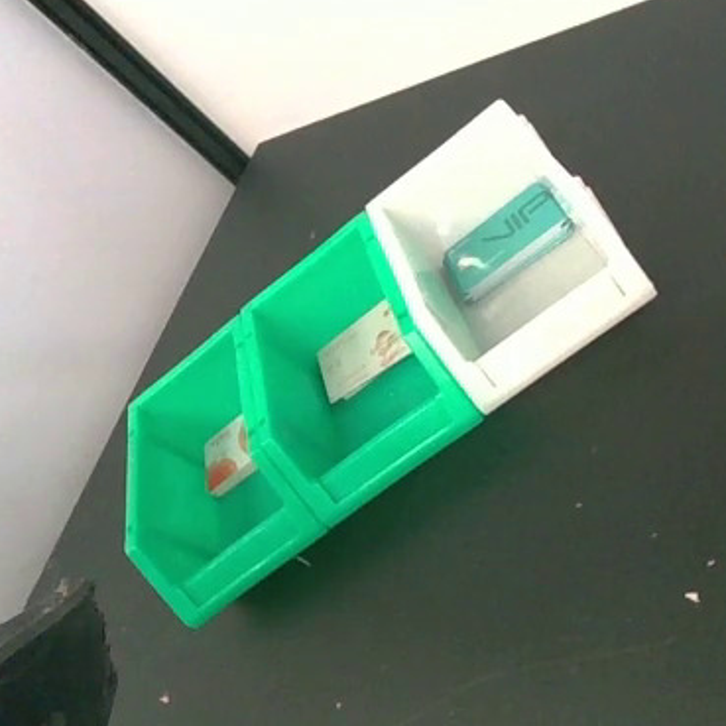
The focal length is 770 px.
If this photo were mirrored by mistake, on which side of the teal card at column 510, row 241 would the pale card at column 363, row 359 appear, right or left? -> Right.
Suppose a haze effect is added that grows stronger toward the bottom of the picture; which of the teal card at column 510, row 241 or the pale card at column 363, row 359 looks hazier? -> The pale card.
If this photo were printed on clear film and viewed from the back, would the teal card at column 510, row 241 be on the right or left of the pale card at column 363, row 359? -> Left.
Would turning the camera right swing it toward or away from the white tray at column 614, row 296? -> Toward.
